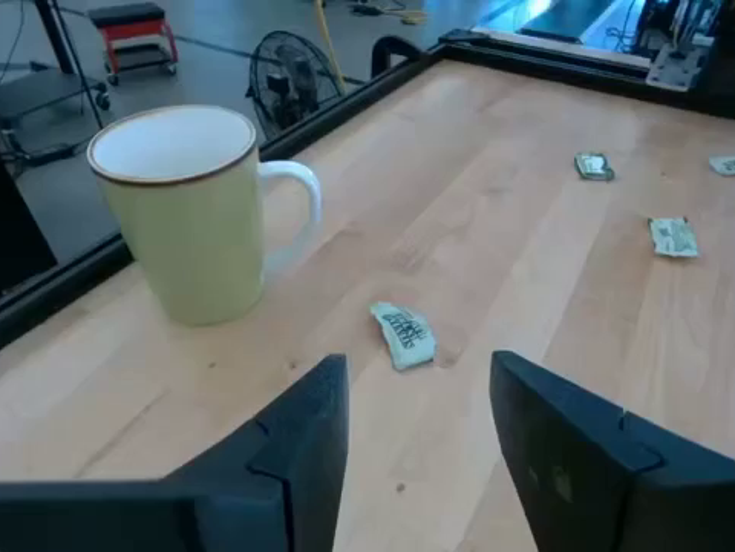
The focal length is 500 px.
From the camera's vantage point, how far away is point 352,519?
242mm

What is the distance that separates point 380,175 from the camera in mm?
487

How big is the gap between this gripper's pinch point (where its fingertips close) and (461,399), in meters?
0.197

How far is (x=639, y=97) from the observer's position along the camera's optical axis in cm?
63.2

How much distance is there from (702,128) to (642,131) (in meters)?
0.075

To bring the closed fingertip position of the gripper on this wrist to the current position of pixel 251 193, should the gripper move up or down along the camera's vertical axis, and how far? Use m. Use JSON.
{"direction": "up", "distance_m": 0.068}

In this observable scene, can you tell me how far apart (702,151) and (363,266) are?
0.414 meters

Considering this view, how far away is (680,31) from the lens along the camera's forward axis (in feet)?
2.302

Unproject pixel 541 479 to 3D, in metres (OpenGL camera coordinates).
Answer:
(0.029, -0.034, -0.082)

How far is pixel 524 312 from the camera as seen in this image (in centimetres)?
34.9

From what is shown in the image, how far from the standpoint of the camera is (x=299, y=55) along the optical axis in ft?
5.723

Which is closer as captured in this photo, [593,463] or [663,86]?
[593,463]

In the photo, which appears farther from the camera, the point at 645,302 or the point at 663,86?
the point at 663,86

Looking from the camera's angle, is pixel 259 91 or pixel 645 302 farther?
pixel 259 91

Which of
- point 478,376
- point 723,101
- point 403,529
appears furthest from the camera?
point 723,101

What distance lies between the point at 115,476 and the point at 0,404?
9.5cm

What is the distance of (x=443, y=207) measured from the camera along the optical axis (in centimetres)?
44.5

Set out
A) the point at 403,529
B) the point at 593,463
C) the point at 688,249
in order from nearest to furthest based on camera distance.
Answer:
the point at 593,463, the point at 403,529, the point at 688,249

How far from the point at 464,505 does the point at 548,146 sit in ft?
1.355

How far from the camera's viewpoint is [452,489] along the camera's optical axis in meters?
0.252

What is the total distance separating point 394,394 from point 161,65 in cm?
334.1

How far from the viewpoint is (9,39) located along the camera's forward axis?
3080 millimetres

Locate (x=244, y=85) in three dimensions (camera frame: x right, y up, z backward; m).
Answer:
(-0.722, 1.118, -2.914)

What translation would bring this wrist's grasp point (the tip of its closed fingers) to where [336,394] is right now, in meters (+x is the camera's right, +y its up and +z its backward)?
(-0.016, 0.000, 0.023)

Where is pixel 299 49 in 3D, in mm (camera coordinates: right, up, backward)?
(-237, 786, -1730)

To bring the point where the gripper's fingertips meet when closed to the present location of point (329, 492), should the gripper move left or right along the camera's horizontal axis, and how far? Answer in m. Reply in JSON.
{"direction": "left", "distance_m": 0.017}

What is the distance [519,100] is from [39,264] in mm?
1544
